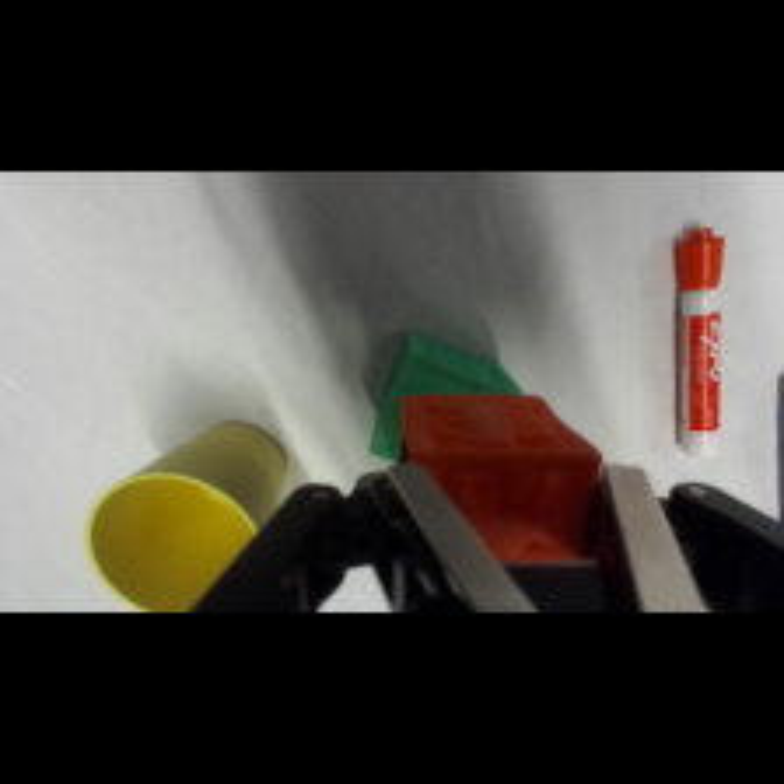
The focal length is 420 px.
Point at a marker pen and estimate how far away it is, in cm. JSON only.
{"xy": [701, 257], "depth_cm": 21.1}
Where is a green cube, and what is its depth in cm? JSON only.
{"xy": [425, 365], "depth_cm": 19.3}
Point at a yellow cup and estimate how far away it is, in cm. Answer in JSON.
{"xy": [162, 537], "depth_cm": 22.8}
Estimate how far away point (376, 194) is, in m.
0.218
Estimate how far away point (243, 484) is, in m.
0.196
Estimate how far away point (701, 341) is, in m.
0.223
